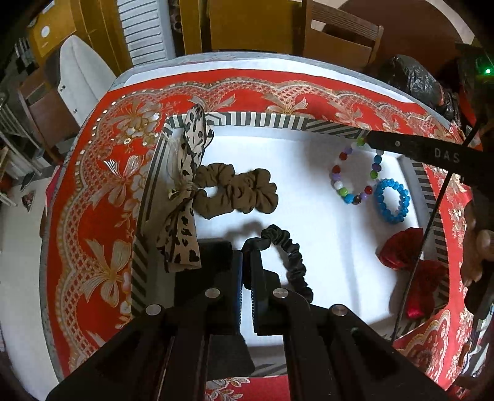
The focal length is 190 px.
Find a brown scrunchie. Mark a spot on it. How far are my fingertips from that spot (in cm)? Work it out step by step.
Where the fingertips would meet: pixel (247, 256), depth ≈ 13.1 cm
Brown scrunchie: pixel (246, 191), depth ≈ 16.4 cm
Ahead = object depth − fingertip depth = 16.4 − 13.1 = 3.3 cm
Right of the fingertips ≈ -0.1 cm
Down from the fingertips ≈ -4.8 cm
Distance = √(ahead² + right² + down²) = √(3.3² + (-0.1)² + (-4.8)²) = 5.8 cm
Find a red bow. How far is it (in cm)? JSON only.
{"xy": [398, 254], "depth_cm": 15.1}
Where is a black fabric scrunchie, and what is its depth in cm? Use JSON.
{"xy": [278, 237], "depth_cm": 14.9}
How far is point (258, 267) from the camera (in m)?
0.100
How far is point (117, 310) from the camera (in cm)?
13.0
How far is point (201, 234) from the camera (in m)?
0.162
